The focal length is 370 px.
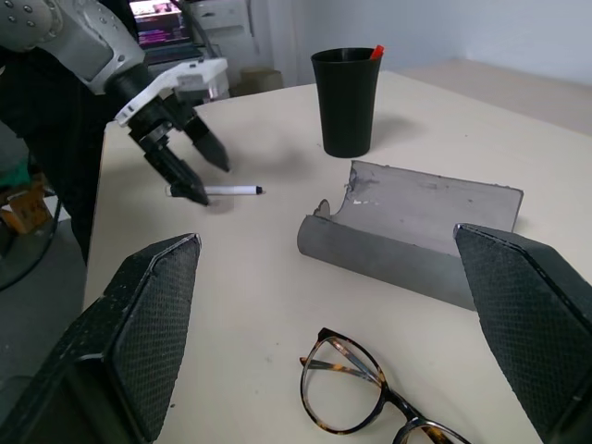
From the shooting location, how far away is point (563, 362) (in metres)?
0.06

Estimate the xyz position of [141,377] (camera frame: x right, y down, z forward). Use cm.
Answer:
(-2.7, 2.8, 6.4)

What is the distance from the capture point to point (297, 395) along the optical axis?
21.1cm

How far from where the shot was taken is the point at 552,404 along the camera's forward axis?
64mm

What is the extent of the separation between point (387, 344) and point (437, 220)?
137 millimetres

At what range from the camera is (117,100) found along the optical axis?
0.34 meters

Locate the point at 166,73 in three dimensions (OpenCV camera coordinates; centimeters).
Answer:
(-12.1, -14.1, 34.2)

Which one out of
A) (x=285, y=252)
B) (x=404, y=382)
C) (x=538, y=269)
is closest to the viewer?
(x=538, y=269)

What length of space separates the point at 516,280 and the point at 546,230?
27.0 cm

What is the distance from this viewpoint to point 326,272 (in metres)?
0.29

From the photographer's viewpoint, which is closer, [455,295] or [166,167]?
[455,295]

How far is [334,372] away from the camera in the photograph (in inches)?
8.62

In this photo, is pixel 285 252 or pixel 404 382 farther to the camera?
pixel 285 252

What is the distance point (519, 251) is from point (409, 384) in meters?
0.16

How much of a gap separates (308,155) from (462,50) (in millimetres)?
555

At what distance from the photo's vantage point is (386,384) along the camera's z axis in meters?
0.20

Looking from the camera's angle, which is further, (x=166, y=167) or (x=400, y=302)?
(x=166, y=167)

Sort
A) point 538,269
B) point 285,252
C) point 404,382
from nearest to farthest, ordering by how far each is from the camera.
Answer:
point 538,269
point 404,382
point 285,252

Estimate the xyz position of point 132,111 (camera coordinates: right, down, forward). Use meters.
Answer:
(-0.148, -0.102, 0.330)

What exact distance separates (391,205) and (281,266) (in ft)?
0.40

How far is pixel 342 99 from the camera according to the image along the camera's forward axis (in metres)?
0.39

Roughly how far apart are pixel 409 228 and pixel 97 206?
1.146 ft

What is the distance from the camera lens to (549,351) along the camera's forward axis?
6.5 cm
